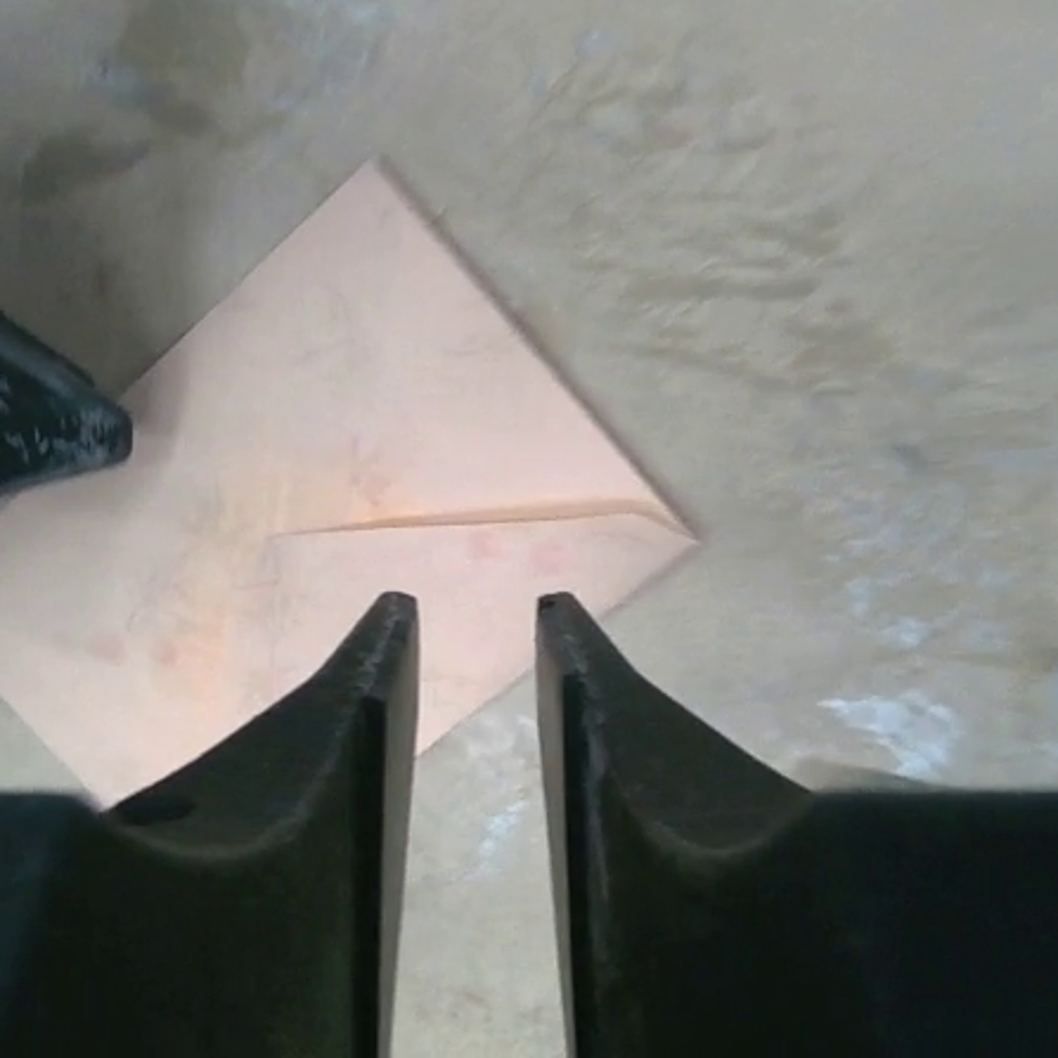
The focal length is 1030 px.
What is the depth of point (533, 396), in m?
0.235
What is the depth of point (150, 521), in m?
0.248
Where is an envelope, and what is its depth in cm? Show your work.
Location: (375, 455)
Endpoints: (60, 756), (534, 352)
Apparent size = √((534 − 60)² + (756 − 352)²) = 623 px
True size ≈ 15.8 cm
Depth = focal length × true size ÷ apparent size = 1030 × 15.8 ÷ 623 = 26.1 cm
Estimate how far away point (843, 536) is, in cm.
23.5
